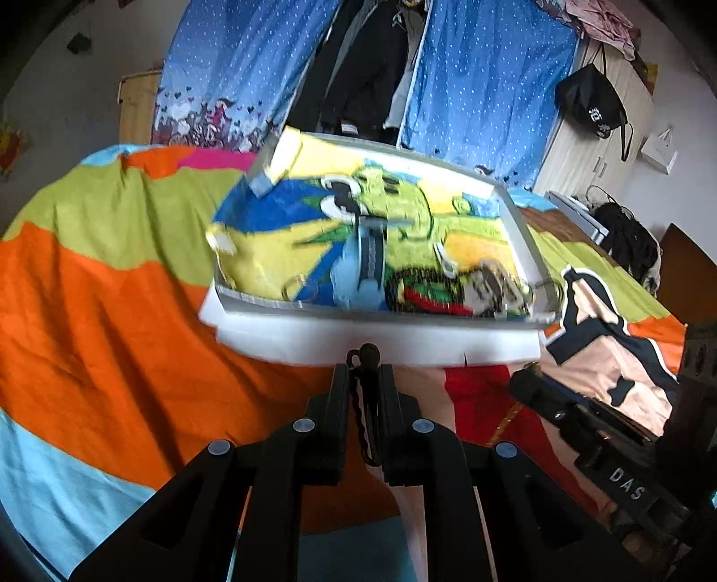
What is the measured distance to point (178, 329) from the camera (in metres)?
0.171

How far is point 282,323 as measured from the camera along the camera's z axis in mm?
209

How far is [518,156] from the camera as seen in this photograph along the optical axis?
87.3 centimetres

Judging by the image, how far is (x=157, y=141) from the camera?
0.738m

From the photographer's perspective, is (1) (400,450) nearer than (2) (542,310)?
Yes

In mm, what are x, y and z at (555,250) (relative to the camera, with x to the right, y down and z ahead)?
(364, -95, 411)

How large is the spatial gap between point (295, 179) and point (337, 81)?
0.780 metres

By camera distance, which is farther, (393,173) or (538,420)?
(393,173)

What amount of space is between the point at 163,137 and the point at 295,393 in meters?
1.184

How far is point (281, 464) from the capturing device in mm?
61

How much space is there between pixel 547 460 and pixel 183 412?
31.7 centimetres

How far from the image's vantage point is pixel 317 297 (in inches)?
9.00

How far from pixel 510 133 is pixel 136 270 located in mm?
1221

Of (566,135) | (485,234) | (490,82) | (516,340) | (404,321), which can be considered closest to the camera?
(404,321)

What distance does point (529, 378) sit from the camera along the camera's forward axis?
0.131 meters

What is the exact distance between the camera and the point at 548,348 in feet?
1.000

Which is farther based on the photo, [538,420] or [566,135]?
[566,135]

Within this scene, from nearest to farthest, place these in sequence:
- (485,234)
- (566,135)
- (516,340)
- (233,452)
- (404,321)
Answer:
(233,452) → (404,321) → (516,340) → (485,234) → (566,135)

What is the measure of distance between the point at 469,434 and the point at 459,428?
0.039 ft

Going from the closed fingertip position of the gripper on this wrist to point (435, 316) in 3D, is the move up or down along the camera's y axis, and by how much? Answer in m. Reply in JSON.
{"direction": "up", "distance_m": 0.023}

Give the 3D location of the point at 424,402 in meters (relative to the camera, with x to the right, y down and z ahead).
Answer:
(0.053, 0.083, 0.213)

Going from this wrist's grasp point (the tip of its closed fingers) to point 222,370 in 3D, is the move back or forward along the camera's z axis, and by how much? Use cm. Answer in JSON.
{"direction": "forward", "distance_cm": 3.5}

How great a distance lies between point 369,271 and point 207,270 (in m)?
0.152

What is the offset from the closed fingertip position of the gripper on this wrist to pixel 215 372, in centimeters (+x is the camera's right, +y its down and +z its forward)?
(-9.7, 1.2, 3.1)

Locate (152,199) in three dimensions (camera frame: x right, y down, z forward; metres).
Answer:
(-0.272, -0.134, 0.265)

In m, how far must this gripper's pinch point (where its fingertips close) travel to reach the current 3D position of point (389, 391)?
0.036

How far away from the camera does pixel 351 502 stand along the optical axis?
0.423ft
